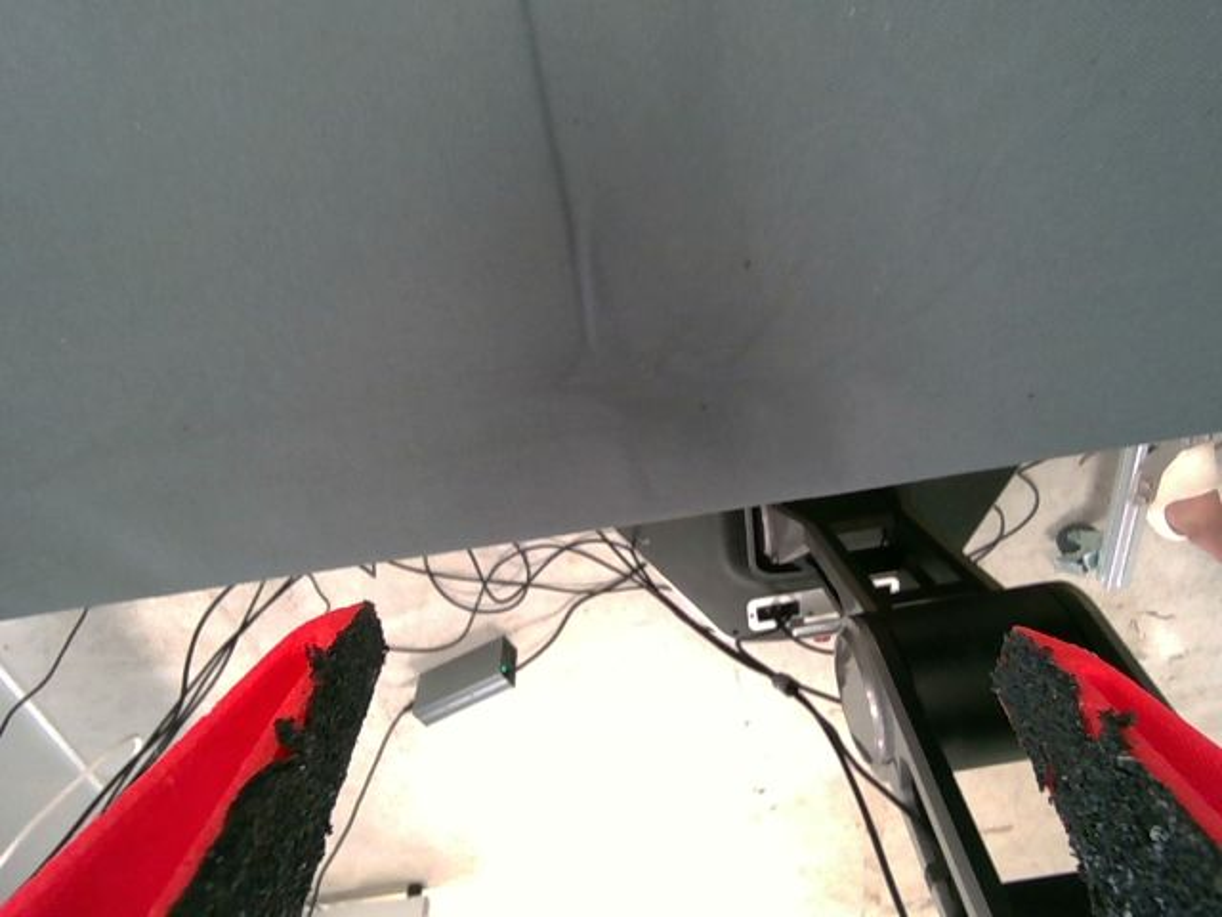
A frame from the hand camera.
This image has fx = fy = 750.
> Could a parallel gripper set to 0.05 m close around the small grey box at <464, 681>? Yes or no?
No
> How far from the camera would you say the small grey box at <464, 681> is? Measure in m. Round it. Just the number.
1.4
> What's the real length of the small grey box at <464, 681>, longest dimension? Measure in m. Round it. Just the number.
0.2
